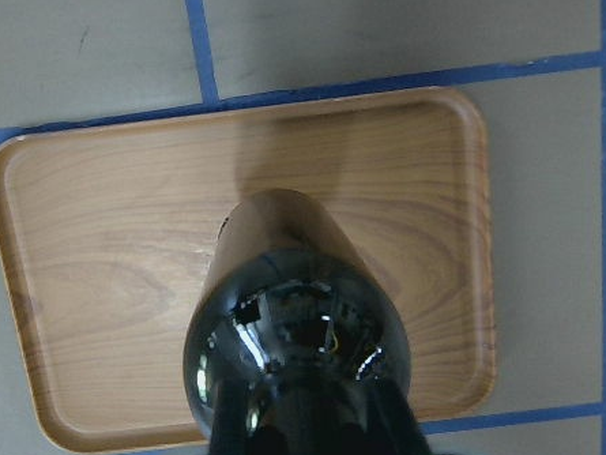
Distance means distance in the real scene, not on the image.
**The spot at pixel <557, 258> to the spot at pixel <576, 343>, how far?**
0.065 m

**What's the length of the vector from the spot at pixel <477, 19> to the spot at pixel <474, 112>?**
0.056 m

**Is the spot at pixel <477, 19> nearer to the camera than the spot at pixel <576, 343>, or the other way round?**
the spot at pixel <477, 19>

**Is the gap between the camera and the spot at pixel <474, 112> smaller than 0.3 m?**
no

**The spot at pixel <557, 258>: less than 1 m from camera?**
yes

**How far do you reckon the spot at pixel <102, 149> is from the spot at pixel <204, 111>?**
0.069 m

